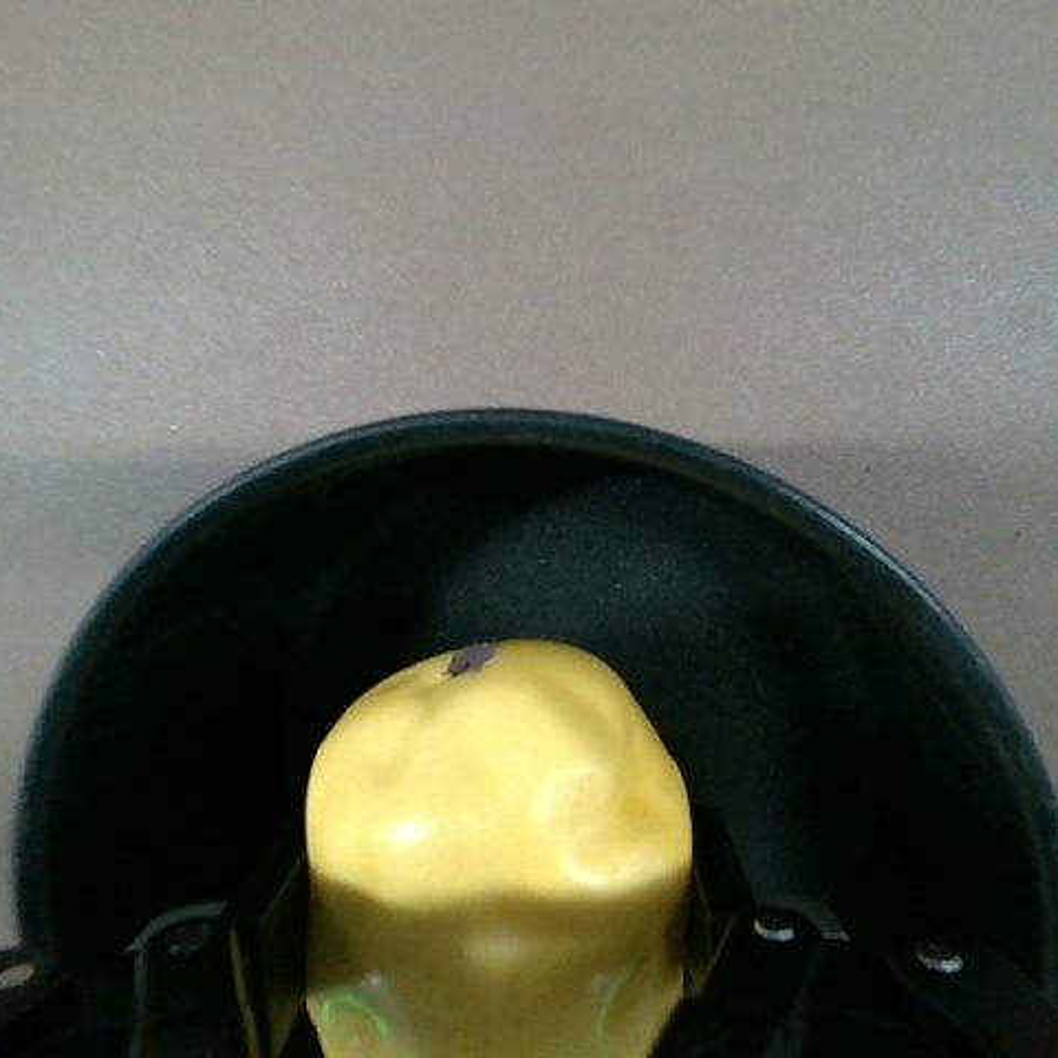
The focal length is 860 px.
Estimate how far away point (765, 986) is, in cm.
10.0
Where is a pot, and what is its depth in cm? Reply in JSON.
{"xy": [578, 541], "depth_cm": 20.8}
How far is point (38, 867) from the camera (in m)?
0.15
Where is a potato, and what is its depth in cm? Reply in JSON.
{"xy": [499, 838], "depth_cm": 12.1}
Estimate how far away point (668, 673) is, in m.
0.21
